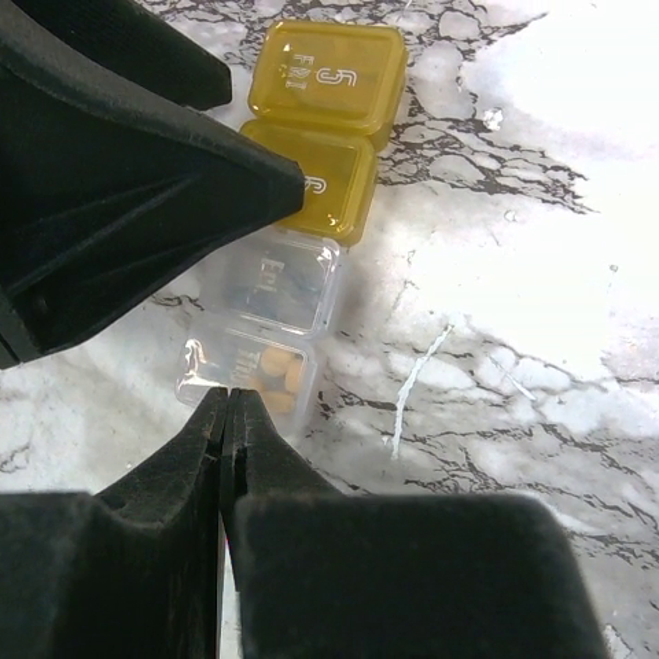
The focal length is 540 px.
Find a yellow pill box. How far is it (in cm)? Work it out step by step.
Pixel: (331, 76)
Edges: (260, 54), (401, 92)
Span in the image = √((401 − 260)² + (92 − 54)²) = 146 px
Real span ≈ 4.2 cm
Distance from the camera = focal length × real span / span in the image = 540 × 4.2 / 146 = 15.5 cm
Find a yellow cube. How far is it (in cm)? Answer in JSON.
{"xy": [338, 164], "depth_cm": 14.7}
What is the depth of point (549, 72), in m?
0.151
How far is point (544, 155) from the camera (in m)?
0.150
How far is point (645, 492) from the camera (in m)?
0.138
